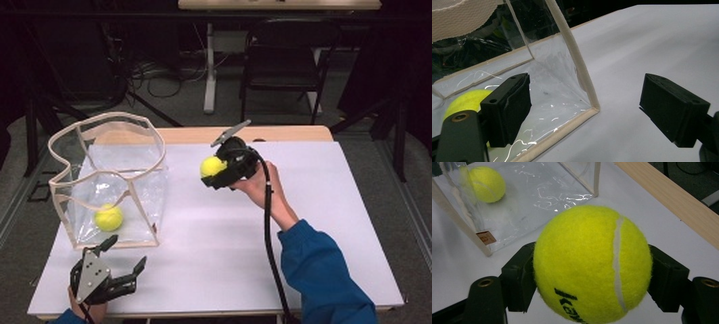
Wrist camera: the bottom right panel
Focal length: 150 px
How much distance separates the camera from the point at (576, 204)? No need to be exact.
307 mm.

does the camera sit more than 900 mm from the point at (669, 173)
Yes.

From the camera's point of view, how much farther is the point at (716, 212) than the point at (508, 219)? No need to be exact.
746 mm.

Does the point at (583, 209) appear deeper in the image than the point at (486, 243)?
No.

In this picture, how far from the camera is the ball @ (592, 263)? No need to be exact.
58 mm.

